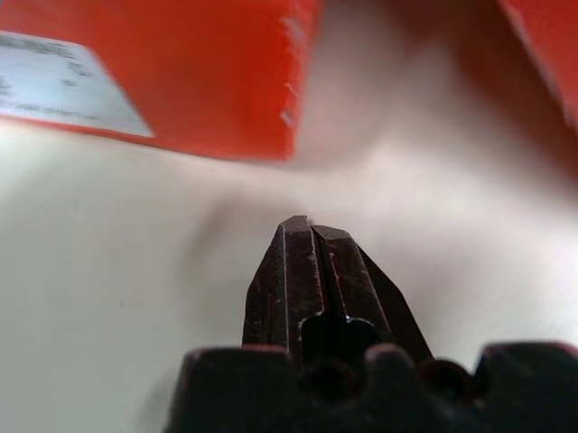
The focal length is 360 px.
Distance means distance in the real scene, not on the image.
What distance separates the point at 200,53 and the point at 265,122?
24mm

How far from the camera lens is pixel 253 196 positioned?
0.384 feet

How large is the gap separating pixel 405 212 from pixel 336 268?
0.172ft

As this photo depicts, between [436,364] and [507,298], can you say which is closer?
[436,364]

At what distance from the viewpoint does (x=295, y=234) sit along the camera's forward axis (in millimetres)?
80

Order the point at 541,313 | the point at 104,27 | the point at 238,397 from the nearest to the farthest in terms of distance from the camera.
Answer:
1. the point at 238,397
2. the point at 104,27
3. the point at 541,313

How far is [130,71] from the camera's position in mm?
84

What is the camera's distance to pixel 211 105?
0.09 metres

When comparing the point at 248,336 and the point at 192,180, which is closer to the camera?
the point at 248,336

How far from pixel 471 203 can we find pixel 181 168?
0.10 meters

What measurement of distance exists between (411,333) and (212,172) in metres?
0.08

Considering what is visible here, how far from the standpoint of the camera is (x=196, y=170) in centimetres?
11.9

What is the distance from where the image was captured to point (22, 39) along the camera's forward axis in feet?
0.27

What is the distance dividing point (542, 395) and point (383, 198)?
7.1 cm

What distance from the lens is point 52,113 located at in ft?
0.36

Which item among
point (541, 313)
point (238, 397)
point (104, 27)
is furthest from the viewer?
point (541, 313)

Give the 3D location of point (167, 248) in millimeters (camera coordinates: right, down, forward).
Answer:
(-38, 11, 115)

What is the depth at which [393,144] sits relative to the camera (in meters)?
0.12

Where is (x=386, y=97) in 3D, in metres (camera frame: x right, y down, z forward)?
(0.034, -0.040, 0.121)

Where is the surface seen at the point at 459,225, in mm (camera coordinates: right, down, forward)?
(56, 3, 115)

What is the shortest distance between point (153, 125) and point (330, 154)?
55 mm

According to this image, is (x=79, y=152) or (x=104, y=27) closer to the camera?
(x=104, y=27)

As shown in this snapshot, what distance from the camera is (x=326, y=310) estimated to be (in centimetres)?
6.3
